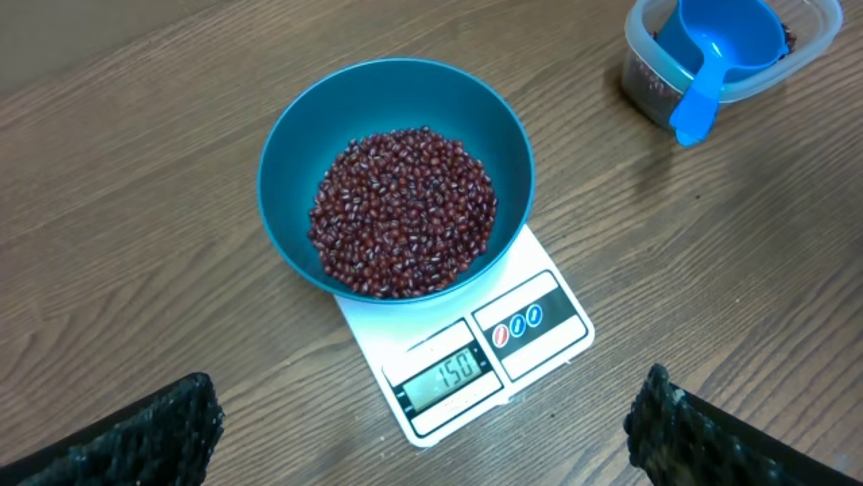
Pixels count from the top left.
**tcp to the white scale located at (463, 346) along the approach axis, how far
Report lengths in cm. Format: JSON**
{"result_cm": 17.4}

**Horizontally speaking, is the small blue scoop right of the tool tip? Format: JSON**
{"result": true}

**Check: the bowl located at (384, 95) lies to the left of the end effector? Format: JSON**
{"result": true}

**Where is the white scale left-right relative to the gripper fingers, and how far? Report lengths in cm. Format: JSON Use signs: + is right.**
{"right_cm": 2.1}

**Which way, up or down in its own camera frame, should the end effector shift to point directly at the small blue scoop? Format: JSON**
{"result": "up"}

